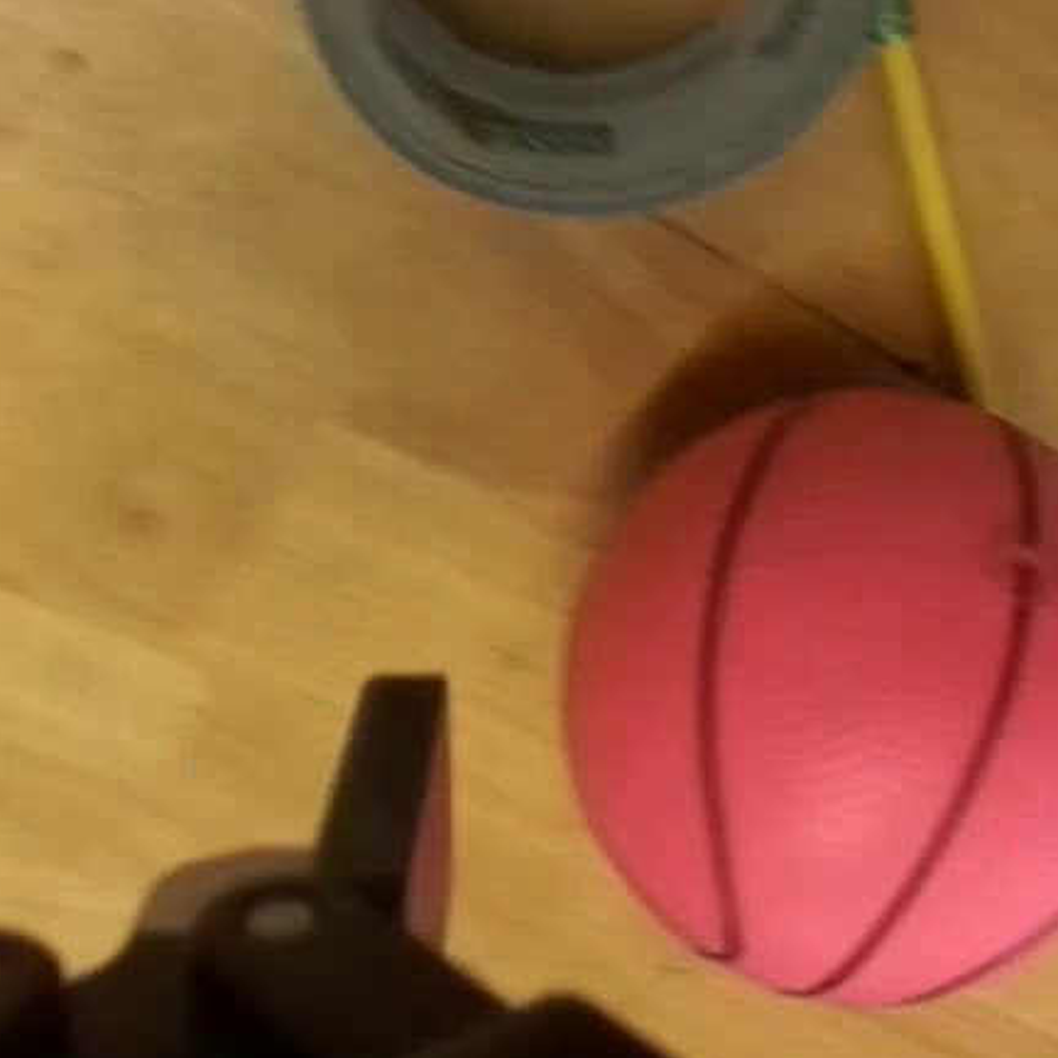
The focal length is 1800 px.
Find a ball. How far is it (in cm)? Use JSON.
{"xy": [875, 647], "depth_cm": 29.9}
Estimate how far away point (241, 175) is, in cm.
34.5
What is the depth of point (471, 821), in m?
0.451
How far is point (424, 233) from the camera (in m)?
0.355
